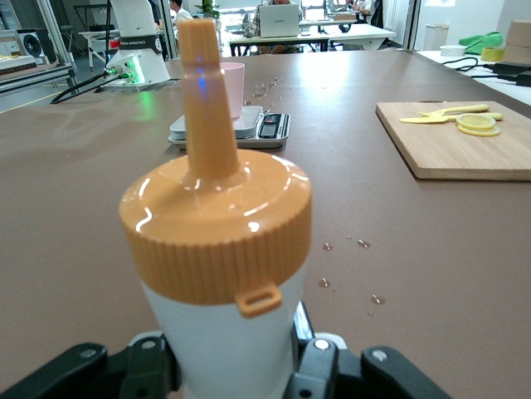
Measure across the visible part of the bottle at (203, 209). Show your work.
Actual size ≈ 5.6 cm
Opposite edges: (119, 209), (311, 209)
Size in pixels = 311 − 119 = 192 px
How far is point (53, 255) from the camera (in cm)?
31.7
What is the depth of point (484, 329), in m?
0.23
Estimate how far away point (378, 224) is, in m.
0.34
